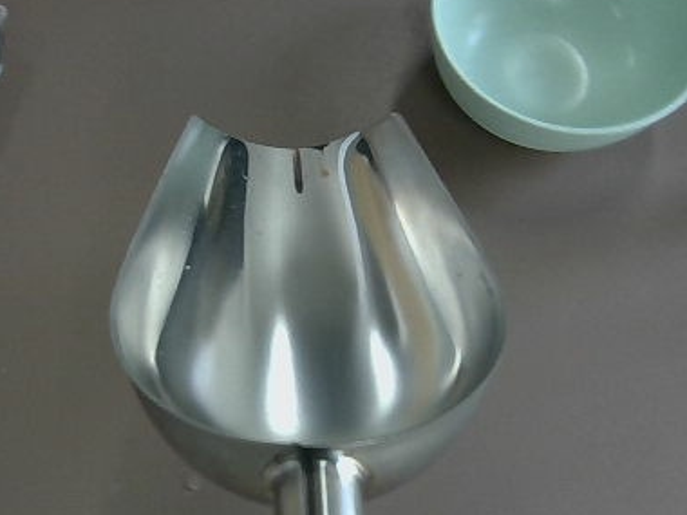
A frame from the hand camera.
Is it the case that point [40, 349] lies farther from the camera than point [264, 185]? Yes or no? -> Yes
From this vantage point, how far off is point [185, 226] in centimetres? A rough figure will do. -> 25
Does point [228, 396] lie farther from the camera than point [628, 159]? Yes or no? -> No
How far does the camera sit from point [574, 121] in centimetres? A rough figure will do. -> 45
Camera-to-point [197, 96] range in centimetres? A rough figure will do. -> 44
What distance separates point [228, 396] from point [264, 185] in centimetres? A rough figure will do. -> 7
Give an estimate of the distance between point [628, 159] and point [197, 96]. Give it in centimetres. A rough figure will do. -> 23
